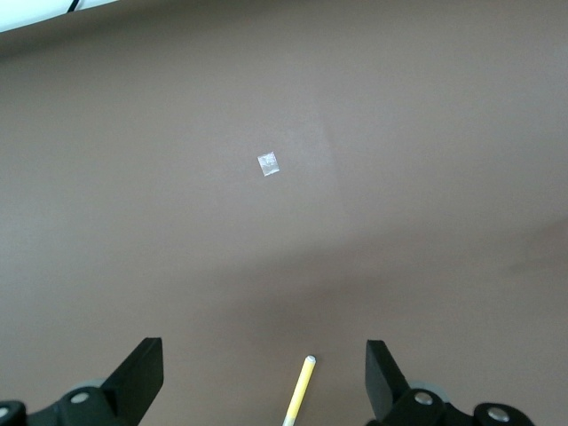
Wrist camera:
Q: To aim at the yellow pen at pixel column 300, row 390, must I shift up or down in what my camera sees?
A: Down.
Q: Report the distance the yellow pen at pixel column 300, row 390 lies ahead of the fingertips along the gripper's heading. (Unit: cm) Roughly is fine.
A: Around 33 centimeters.
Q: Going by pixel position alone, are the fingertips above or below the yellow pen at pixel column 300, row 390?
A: Above.
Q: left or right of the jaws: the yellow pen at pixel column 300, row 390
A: Right.
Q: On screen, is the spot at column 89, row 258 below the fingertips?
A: No.
